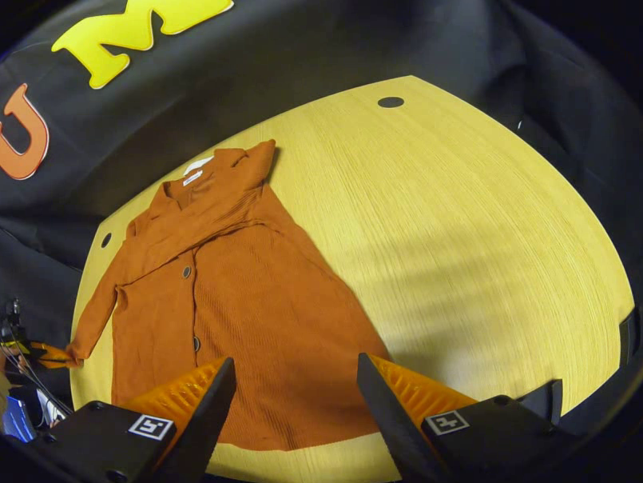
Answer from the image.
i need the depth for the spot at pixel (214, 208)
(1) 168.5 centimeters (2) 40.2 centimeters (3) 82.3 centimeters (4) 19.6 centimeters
2
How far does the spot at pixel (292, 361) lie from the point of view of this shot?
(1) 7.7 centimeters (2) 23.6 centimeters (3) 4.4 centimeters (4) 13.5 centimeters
2
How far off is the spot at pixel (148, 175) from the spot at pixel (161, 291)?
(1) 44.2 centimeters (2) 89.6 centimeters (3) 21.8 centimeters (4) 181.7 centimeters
1
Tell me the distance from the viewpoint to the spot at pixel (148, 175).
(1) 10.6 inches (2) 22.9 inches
2
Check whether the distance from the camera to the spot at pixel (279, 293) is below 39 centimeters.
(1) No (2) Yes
2
